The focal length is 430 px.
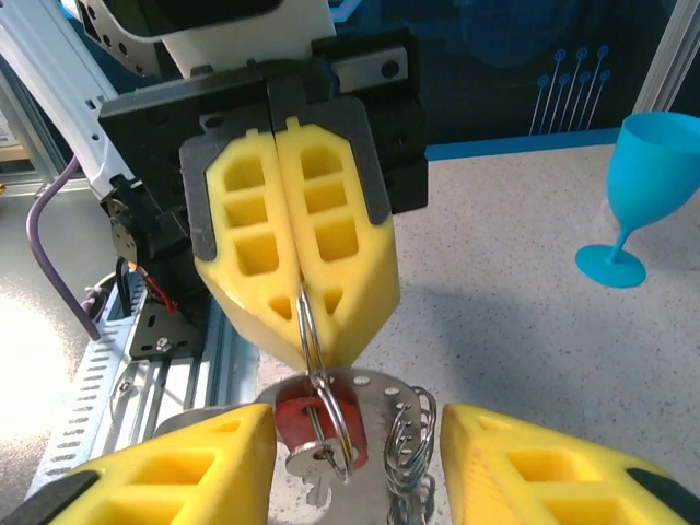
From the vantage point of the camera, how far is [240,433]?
76 mm

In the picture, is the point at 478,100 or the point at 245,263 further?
the point at 478,100

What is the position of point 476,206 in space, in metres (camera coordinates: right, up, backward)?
(0.174, 0.085, -0.597)

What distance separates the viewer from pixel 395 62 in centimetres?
13.9

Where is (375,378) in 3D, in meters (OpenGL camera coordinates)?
(0.005, -0.026, -0.098)

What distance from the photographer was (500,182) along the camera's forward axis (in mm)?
645

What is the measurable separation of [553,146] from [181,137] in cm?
75.2

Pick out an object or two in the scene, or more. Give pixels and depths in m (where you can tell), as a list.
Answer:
- keyring (312, 361)
- keys (298, 419): 0.099 m

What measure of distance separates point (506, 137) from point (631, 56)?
9.05 inches

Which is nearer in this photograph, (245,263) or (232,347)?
(245,263)

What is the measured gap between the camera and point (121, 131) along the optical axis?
0.128 meters

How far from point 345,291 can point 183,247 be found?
0.352 meters

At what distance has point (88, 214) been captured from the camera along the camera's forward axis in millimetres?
621

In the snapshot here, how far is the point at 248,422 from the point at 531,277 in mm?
464

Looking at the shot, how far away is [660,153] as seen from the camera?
362mm

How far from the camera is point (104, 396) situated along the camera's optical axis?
1.271 feet

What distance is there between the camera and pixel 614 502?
57mm
